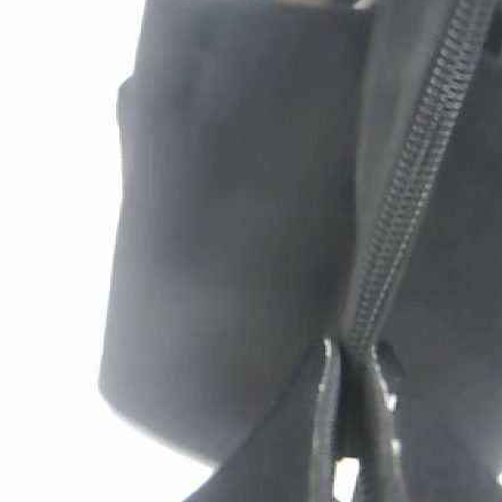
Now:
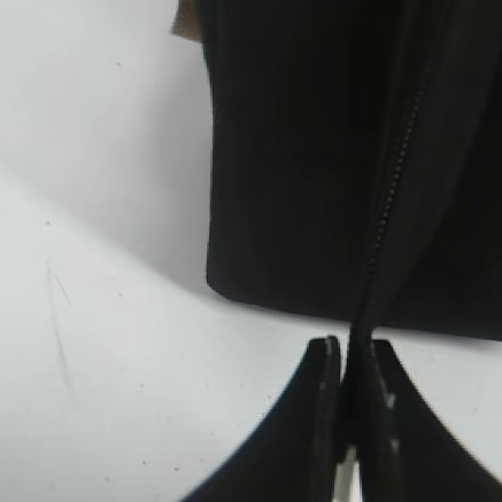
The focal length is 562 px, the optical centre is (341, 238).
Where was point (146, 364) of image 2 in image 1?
out of view
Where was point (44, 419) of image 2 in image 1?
out of view
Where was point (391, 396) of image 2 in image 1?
on the gripper
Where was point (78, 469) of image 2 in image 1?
out of view
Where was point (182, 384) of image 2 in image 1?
out of view
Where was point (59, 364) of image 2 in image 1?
out of view
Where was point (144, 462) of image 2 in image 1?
out of view
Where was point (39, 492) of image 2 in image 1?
out of view
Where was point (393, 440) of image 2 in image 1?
on the gripper
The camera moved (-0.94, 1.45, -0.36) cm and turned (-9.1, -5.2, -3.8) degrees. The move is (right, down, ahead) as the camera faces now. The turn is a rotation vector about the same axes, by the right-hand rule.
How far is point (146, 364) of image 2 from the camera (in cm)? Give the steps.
Match in image 1: out of view, so can't triangulate
Estimated depth ≈ 18.1 cm
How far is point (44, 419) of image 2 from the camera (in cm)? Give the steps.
Match in image 1: out of view, so can't triangulate
Estimated depth ≈ 16.9 cm
